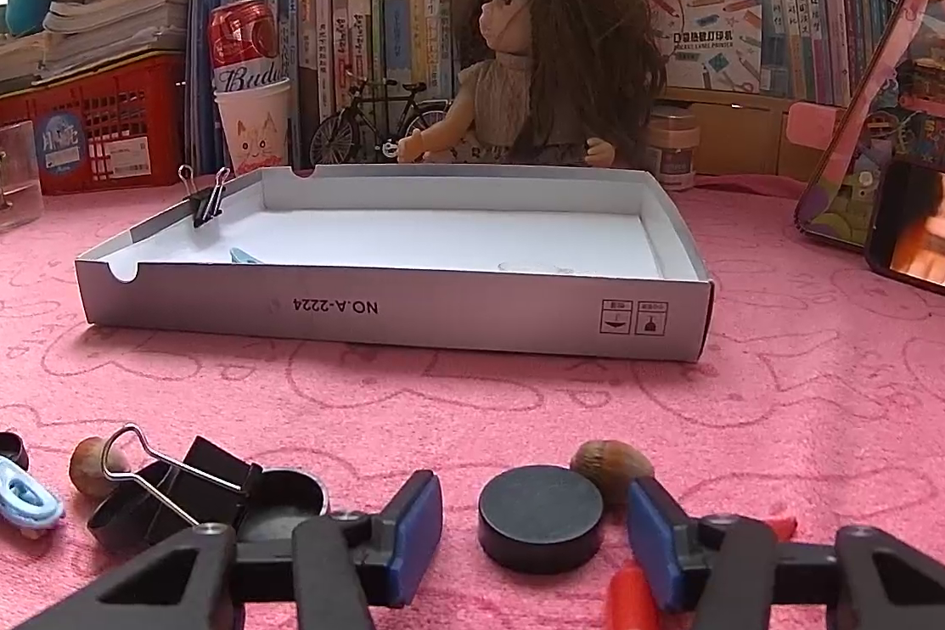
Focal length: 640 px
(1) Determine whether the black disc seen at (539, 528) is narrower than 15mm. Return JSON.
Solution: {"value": false}
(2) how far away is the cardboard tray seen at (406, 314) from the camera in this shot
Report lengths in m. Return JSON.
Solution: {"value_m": 0.253}
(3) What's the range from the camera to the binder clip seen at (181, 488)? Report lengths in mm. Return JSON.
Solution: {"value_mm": 142}
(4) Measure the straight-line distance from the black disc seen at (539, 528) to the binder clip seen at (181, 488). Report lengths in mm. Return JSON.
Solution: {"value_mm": 93}
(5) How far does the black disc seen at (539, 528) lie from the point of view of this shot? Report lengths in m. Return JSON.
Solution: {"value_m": 0.152}
